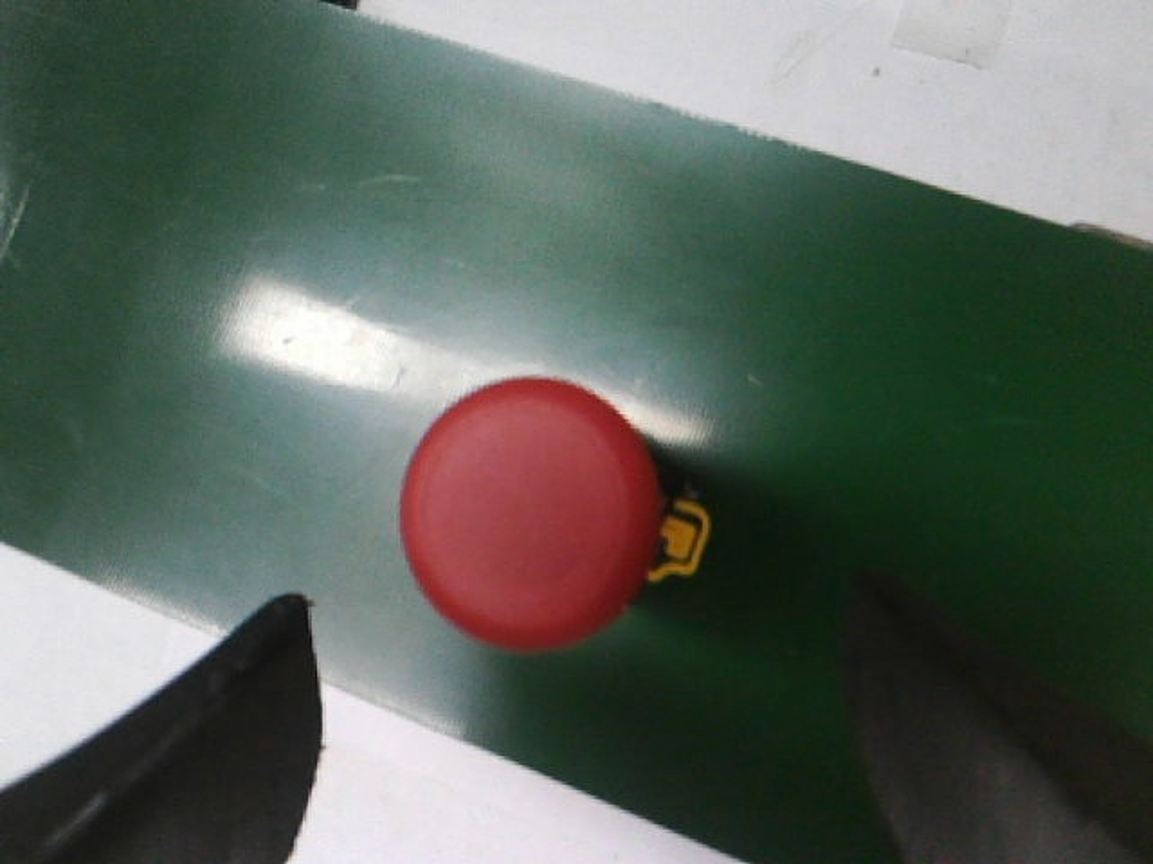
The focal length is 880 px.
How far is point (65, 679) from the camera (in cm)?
28.6
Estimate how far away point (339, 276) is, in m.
0.21
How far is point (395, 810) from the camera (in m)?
0.27
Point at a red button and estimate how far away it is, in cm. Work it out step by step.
Pixel: (530, 499)
Opposite edges: (436, 420), (624, 607)
Size in the image = √((624 - 436)² + (607 - 420)²) = 265 px
Physical size ≈ 3.7 cm
Depth = focal length × physical size / size in the image = 880 × 3.7 / 265 = 12.3 cm
